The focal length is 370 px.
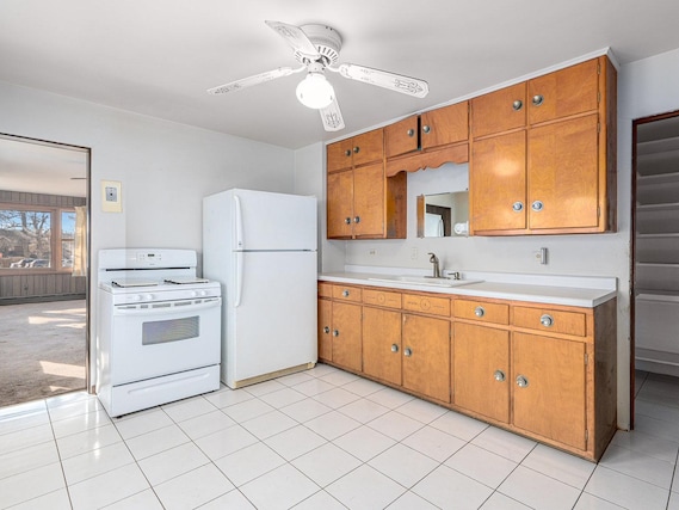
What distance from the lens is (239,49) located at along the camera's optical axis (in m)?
2.27

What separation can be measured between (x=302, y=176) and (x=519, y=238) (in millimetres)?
2578

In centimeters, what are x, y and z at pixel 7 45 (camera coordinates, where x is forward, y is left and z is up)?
(226, 194, 122)

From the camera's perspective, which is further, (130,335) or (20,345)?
(20,345)

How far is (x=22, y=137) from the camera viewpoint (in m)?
2.90

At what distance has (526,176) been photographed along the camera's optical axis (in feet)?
8.17

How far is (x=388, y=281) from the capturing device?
3086mm

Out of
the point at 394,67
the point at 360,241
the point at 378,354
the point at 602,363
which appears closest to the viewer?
the point at 602,363

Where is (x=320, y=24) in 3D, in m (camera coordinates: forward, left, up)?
(1.99, 0.10, 1.23)

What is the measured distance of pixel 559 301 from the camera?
2.08 meters

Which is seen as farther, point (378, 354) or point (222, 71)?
point (378, 354)

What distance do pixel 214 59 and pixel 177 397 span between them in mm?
2462

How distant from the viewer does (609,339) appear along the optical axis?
7.35ft

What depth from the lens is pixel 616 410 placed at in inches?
93.5

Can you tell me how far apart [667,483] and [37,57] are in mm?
4292

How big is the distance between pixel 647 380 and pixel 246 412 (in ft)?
11.2

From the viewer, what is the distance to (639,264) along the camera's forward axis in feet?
11.4

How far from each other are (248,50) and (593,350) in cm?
262

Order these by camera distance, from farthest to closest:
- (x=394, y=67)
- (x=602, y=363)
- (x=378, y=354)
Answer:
1. (x=378, y=354)
2. (x=394, y=67)
3. (x=602, y=363)

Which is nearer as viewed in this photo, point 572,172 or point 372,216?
point 572,172

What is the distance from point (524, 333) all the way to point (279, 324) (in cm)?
208

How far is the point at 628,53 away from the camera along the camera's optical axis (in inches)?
87.9

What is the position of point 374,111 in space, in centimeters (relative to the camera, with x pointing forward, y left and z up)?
(326, -31, 125)
